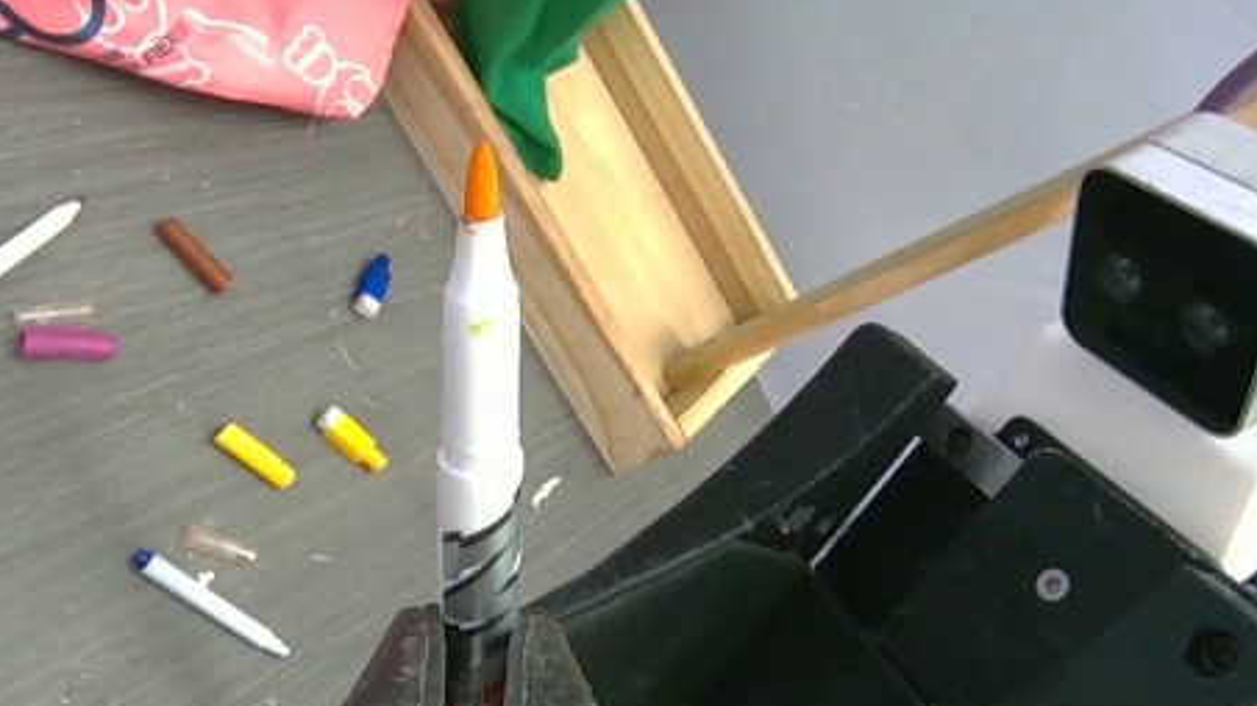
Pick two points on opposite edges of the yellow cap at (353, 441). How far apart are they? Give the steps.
Real span ~ 4.1 cm
Endpoints: (324, 412), (381, 469)
Span in pixels = sqrt((381 - 324)**2 + (469 - 412)**2) = 81 px
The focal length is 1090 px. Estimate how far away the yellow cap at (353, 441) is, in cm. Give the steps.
Depth = focal length * real span / span in pixels = 1090 * 4.1 / 81 = 55.2 cm
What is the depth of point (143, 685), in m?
0.458
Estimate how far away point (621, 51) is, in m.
0.791
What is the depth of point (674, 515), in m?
0.214
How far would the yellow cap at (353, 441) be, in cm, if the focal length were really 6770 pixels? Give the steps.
Depth = focal length * real span / span in pixels = 6770 * 4.1 / 81 = 342.7 cm
